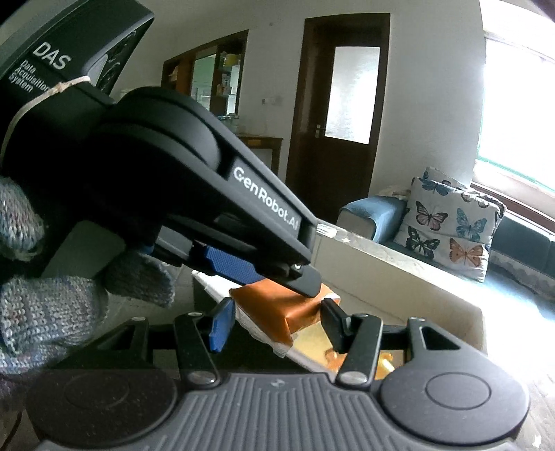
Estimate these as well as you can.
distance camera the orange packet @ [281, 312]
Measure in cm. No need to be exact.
Its depth is about 15 centimetres.
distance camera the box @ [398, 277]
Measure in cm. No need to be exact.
Its depth is about 29 centimetres.
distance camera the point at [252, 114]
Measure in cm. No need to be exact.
Its depth is about 245 centimetres.
